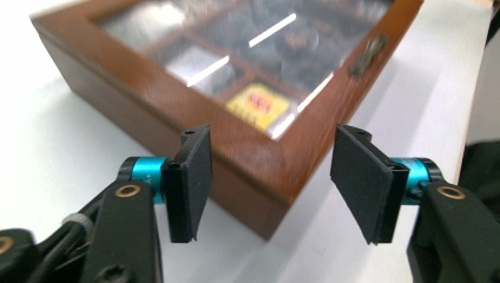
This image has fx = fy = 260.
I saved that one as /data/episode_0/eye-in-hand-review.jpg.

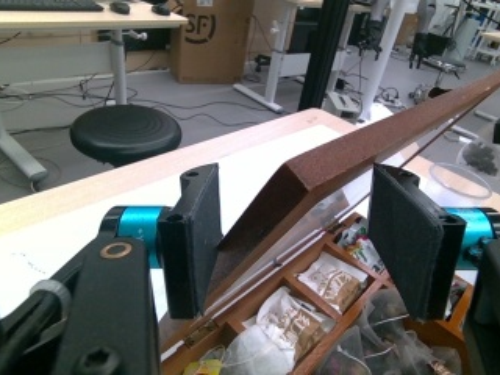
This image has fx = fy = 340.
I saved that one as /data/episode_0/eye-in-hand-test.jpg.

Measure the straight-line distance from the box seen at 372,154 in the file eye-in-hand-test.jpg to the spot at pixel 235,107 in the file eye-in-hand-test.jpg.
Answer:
Roughly 2.379m.
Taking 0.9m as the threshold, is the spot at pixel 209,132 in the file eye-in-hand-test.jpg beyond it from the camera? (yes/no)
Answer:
Yes
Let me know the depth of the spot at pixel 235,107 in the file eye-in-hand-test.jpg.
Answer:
It's roughly 2.408m from the lens.
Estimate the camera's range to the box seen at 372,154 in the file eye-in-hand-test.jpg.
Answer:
0.099m.
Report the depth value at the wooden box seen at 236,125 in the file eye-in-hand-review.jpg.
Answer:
It's roughly 0.128m from the lens.
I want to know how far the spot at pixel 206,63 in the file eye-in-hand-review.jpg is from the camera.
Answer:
Somewhere near 0.166m.
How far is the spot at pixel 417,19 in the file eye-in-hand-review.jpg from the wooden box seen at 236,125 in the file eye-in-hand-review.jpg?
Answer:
Somewhere around 0.375m.
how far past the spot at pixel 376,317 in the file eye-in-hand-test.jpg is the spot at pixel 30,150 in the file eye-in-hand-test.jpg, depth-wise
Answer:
Depth difference is 1.401m.
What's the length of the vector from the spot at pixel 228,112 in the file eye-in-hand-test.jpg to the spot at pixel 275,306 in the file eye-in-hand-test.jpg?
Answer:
Looks like 2.160m.
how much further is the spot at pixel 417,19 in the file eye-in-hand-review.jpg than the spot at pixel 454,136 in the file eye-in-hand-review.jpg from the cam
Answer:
I'd say 0.130m.
